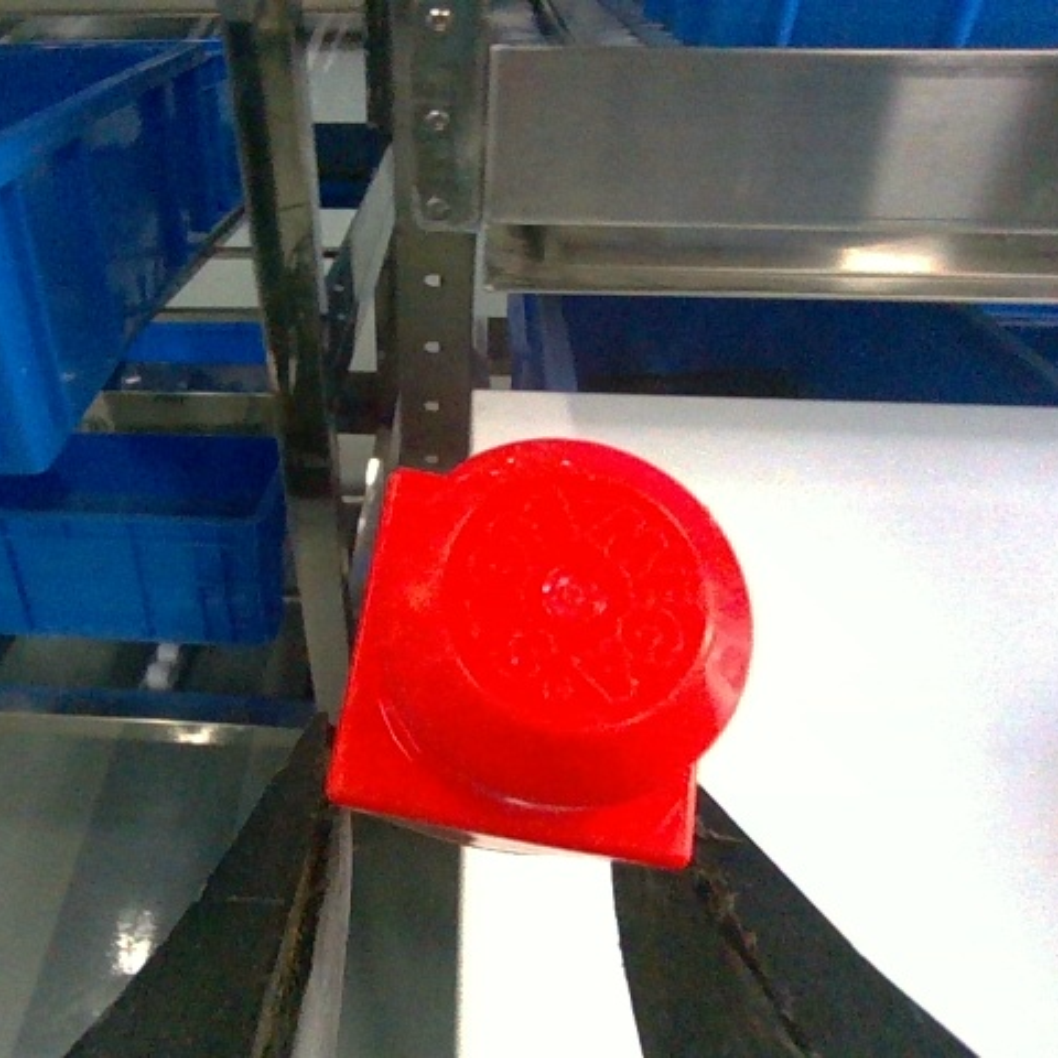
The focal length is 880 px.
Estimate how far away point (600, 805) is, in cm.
6.3
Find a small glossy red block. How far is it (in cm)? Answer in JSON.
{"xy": [552, 655], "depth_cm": 6.5}
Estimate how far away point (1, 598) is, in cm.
95.8
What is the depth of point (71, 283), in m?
0.51
